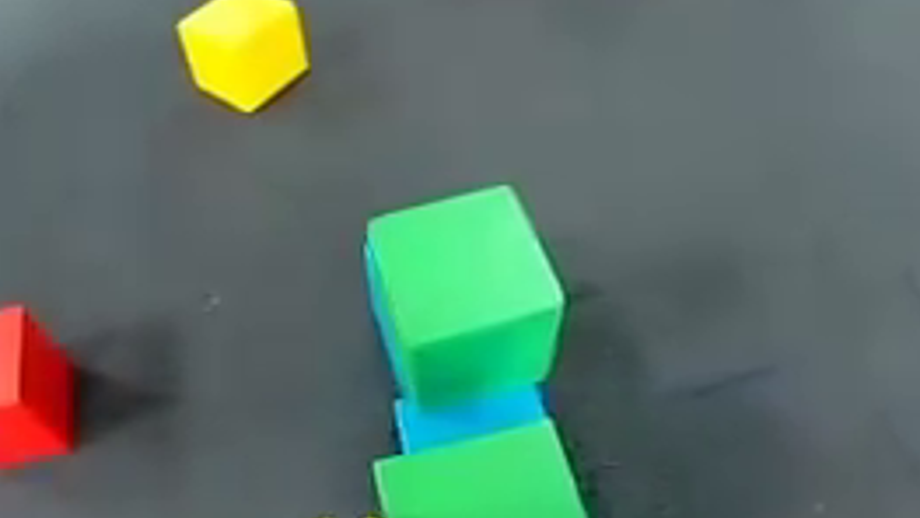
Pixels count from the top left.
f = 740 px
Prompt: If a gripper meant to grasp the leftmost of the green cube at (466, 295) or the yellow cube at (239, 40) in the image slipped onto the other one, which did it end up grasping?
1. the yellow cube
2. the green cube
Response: 2

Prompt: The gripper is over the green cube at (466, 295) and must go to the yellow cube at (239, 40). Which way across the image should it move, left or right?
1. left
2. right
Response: 1

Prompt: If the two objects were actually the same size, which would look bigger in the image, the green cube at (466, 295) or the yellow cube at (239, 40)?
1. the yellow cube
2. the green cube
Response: 2

